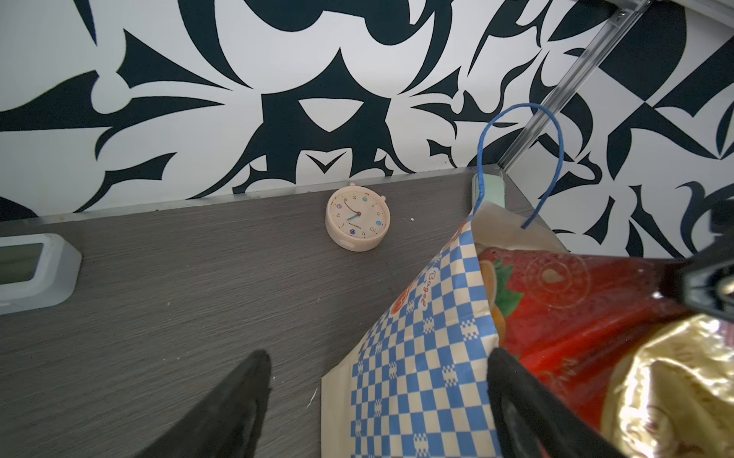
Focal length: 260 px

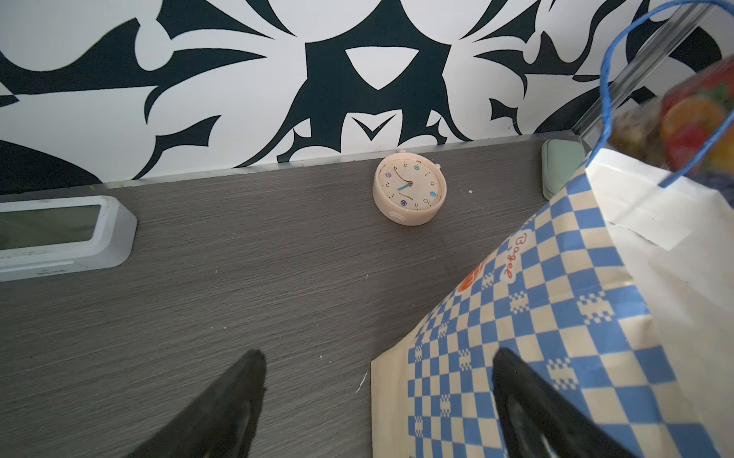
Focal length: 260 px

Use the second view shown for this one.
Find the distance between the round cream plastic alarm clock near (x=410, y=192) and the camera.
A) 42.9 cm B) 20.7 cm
A) 42.9 cm

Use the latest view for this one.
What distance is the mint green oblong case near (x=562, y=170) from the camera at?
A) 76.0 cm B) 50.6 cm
B) 50.6 cm

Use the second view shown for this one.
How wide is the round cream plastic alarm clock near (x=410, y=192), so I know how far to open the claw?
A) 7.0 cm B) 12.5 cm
B) 12.5 cm

